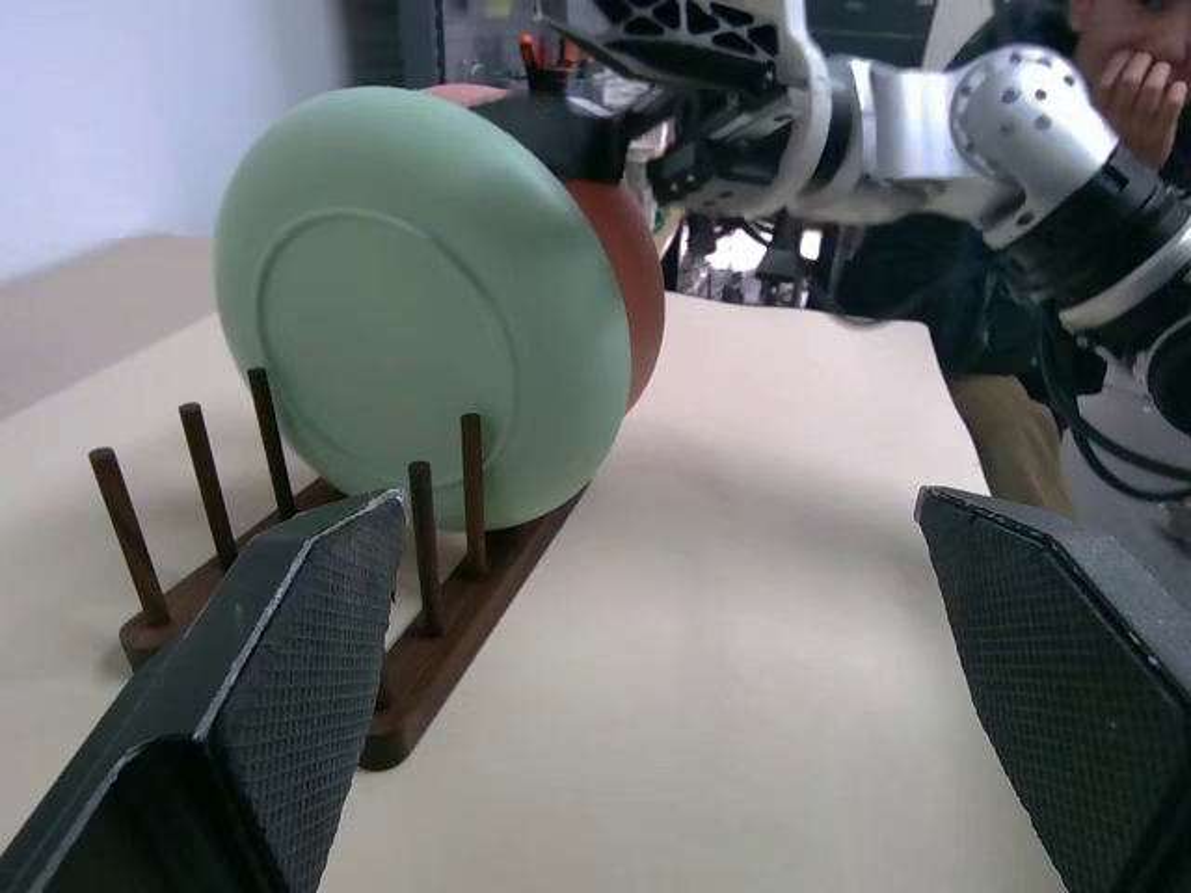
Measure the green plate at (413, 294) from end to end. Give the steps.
Physical size: about 18.6 cm
Endpoints: (293, 111), (553, 506)
Apparent size = sqrt((553 - 293)^2 + (506 - 111)^2) = 473 px
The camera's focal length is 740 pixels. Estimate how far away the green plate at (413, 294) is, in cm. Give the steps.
Depth = focal length * physical size / apparent size = 740 * 18.6 / 473 = 29.1 cm
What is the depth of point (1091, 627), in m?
0.067
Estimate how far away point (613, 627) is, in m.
0.324
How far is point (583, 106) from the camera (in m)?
0.291
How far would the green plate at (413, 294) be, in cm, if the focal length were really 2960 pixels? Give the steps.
Depth = focal length * physical size / apparent size = 2960 * 18.6 / 473 = 116.4 cm
